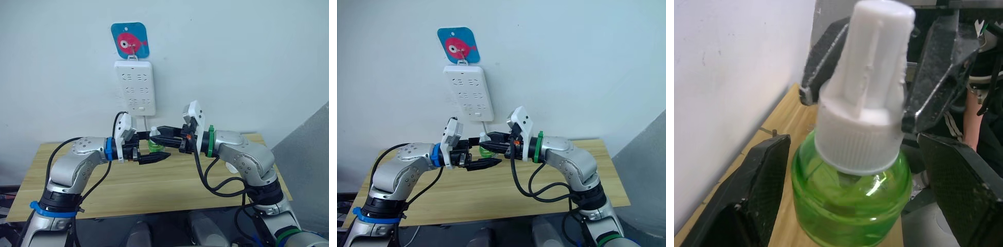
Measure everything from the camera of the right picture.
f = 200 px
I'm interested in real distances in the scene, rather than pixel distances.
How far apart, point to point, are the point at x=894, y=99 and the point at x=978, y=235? 5cm.
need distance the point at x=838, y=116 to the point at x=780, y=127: 39cm.
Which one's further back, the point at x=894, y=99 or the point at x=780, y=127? The point at x=780, y=127.
